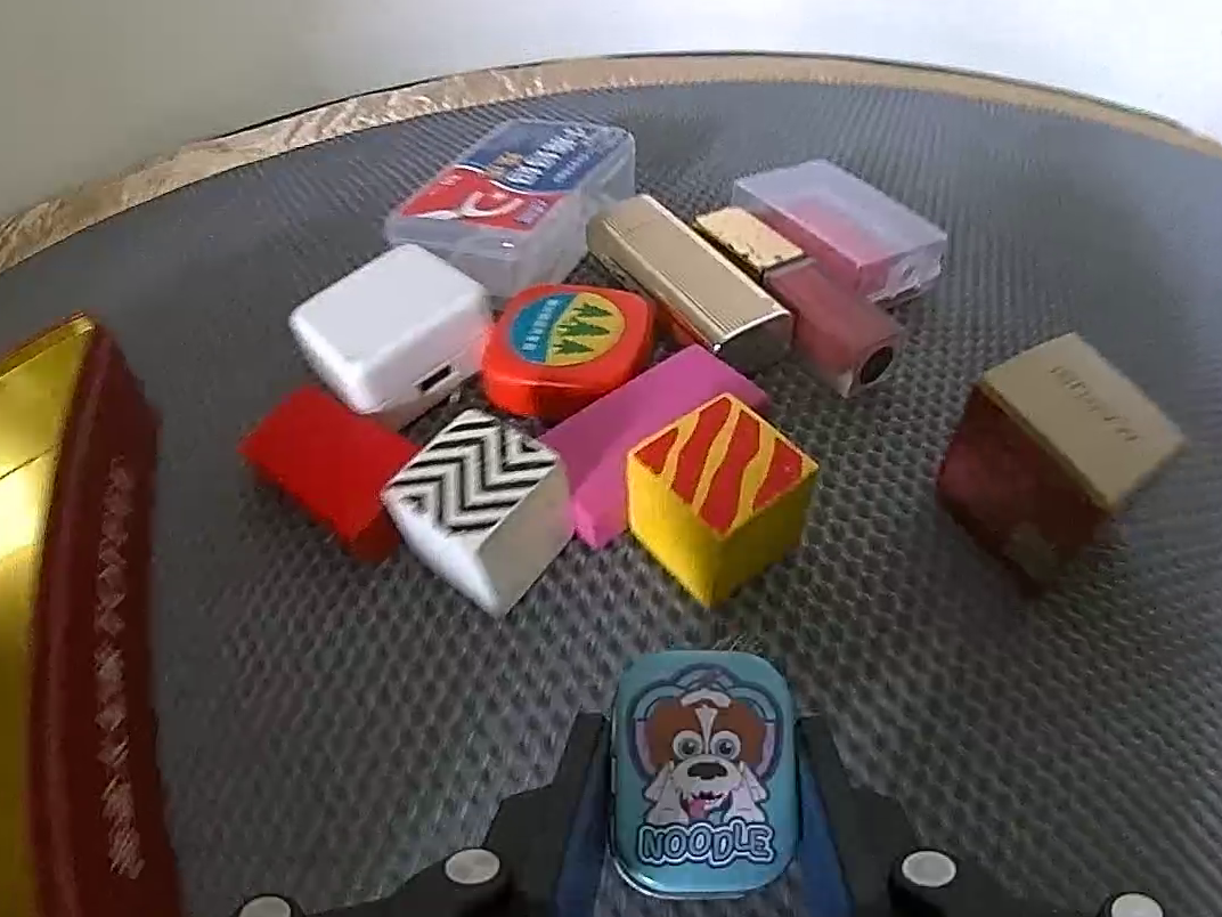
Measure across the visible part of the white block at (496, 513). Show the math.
True size ≈ 4.0 cm
Edges: (422, 450), (550, 560)
Size in pixels = √((550 − 422)² + (560 − 450)²) = 169 px
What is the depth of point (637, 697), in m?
0.111
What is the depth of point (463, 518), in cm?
14.7
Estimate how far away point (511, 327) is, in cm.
19.6
